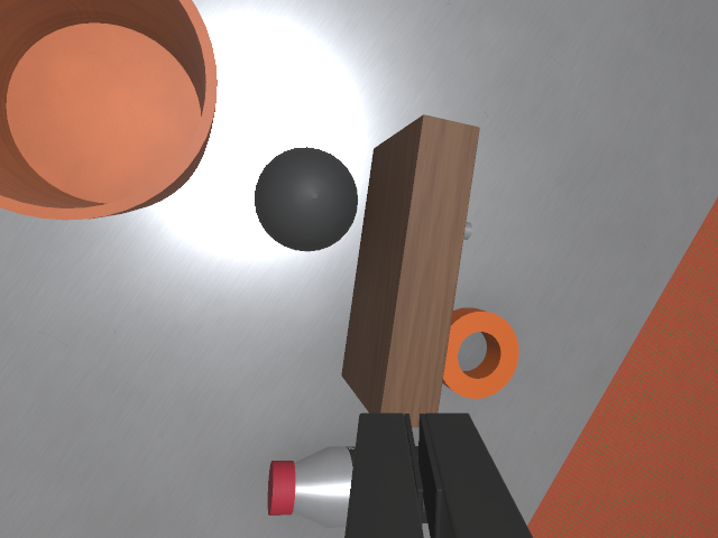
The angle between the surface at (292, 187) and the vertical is 66°.
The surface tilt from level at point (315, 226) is 34°.
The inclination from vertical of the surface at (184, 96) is 90°.
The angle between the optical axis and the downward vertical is 15°.
